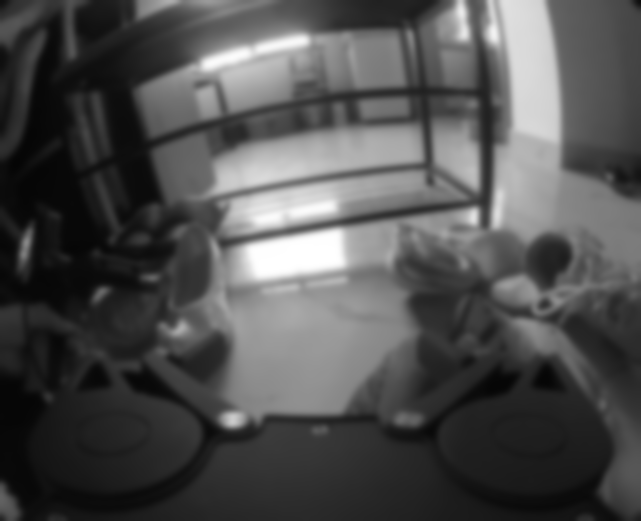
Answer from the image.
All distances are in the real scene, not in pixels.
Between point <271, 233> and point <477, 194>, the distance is 38.0 cm.
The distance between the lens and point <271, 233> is 50.2 cm.
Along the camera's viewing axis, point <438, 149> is 119.1 cm out.
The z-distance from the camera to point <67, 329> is 21.9 cm.
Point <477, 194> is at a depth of 49.0 cm.
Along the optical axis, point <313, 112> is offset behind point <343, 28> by 213.4 cm.
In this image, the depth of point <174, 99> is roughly 83.9 cm.
